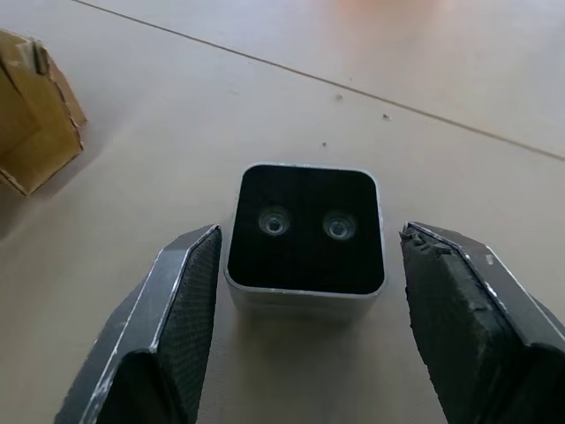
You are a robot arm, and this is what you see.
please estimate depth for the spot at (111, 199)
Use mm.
124 mm

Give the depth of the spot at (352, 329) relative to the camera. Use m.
0.096 m

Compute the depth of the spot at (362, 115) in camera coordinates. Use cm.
15.0 cm

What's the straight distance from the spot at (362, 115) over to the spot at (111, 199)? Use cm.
10.6 cm

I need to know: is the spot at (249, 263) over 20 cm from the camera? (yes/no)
no

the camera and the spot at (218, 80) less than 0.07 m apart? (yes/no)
no

